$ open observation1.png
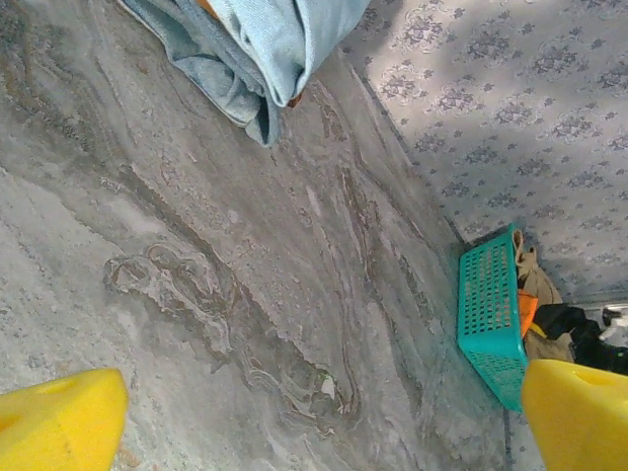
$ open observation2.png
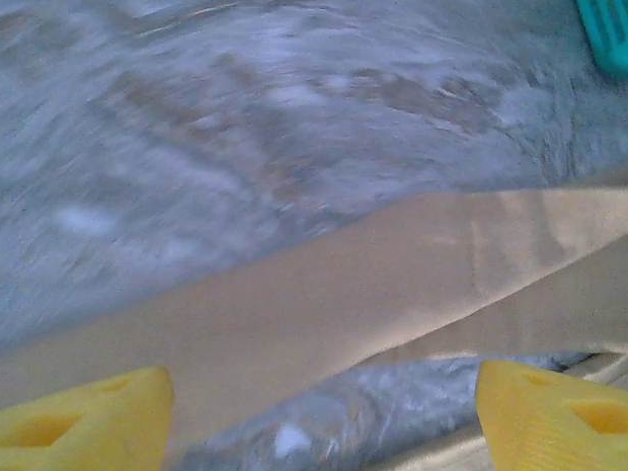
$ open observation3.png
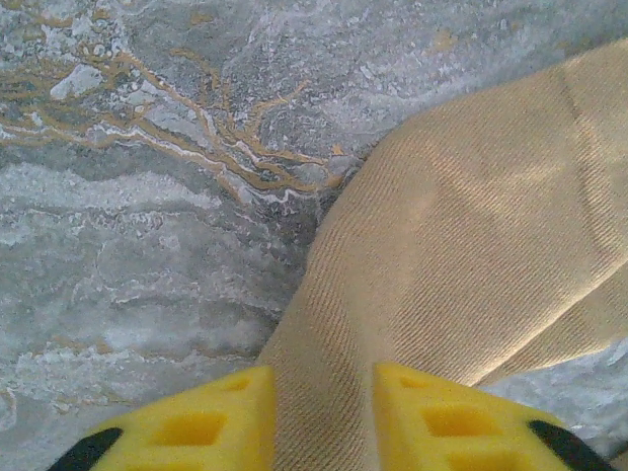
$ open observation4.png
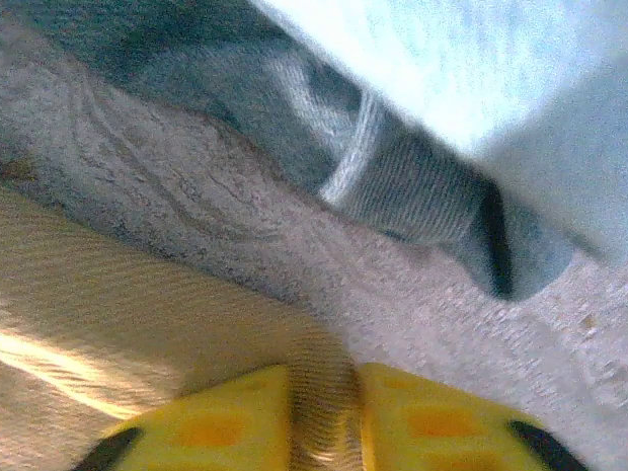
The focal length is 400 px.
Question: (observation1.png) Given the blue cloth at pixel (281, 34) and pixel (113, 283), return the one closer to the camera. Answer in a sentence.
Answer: Between the blue cloth at pixel (281, 34) and pixel (113, 283), the one closer to the camera is pixel (113, 283).

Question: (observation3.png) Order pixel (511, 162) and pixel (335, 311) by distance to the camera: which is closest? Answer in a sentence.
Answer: Looking at pixel (511, 162) and pixel (335, 311), the camera sits closer to pixel (335, 311).

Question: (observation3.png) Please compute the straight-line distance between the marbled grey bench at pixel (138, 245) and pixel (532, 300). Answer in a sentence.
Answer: Going straight from the marbled grey bench at pixel (138, 245) to pixel (532, 300) covers 136 mm.

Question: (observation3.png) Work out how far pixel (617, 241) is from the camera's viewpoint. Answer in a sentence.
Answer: The distance between the camera and pixel (617, 241) comes out to 146 mm.

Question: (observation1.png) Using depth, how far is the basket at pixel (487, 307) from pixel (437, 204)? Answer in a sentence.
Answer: Pixel (437, 204) lies at a distance from the basket at pixel (487, 307) of about 199 mm.

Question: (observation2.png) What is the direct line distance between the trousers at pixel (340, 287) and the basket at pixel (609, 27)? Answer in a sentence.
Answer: Going straight from the trousers at pixel (340, 287) to the basket at pixel (609, 27) covers 285 mm.

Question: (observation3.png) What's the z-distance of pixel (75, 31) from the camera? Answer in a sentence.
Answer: From the look of it, pixel (75, 31) is 123 mm from the camera.

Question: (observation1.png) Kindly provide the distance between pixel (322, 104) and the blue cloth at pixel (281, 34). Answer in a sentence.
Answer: The 3D distance between pixel (322, 104) and the blue cloth at pixel (281, 34) comes to 196 mm.

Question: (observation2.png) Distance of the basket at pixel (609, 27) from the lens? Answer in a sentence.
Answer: The scene depth at the basket at pixel (609, 27) is 298 mm.

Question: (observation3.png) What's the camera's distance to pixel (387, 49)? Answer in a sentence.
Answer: The distance between the lens and pixel (387, 49) is 136 mm.

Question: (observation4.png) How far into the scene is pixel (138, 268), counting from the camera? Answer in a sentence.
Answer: The z-distance from the camera to pixel (138, 268) is 83 mm.

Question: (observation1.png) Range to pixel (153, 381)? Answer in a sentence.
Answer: Seen from the camera, pixel (153, 381) lies at a depth of 231 mm.

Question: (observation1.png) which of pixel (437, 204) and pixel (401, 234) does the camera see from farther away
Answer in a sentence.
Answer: Out of pixel (437, 204) and pixel (401, 234), the one further from the camera is pixel (437, 204).

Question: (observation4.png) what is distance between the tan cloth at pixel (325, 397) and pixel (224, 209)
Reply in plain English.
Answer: Straight-line distance, the tan cloth at pixel (325, 397) to pixel (224, 209): 51 mm.

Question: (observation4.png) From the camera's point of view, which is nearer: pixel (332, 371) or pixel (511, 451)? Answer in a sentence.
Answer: Comparing how far pixel (332, 371) and pixel (511, 451) are from the camera, the nearer is pixel (511, 451).

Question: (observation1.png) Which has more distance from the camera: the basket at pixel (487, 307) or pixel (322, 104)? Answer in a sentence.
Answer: As for pixel (322, 104) and the basket at pixel (487, 307), the farther away is the basket at pixel (487, 307).

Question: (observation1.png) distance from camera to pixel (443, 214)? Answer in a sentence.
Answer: Pixel (443, 214) lies at roughly 742 mm from the camera.

